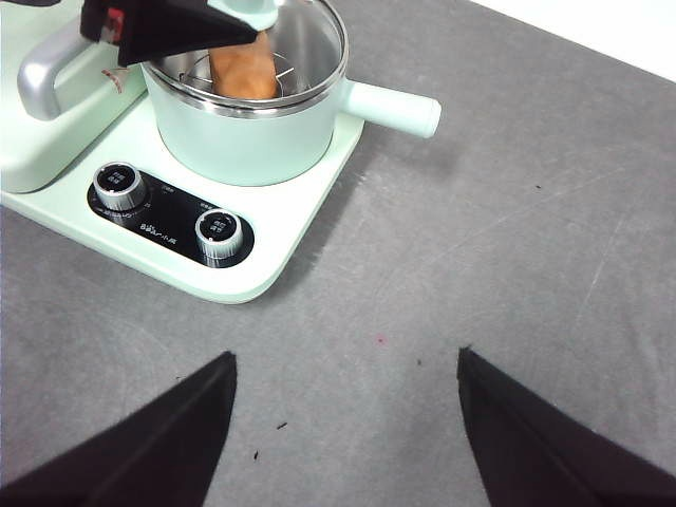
How distant is the worktop near [507, 243] from point [133, 207]?
(1) 78 millimeters (2) 164 millimeters (3) 345 millimeters
3
Say which is more distant from the camera: the worktop near [507, 243] or point [383, 94].
(1) the worktop near [507, 243] (2) point [383, 94]
1
From the camera's viewpoint, is point [341, 343] closer in than point [425, 52]?
(1) Yes (2) No
1
Taking 900 millimeters as the threshold, is point [559, 221] beyond it from the camera?
(1) Yes (2) No
2
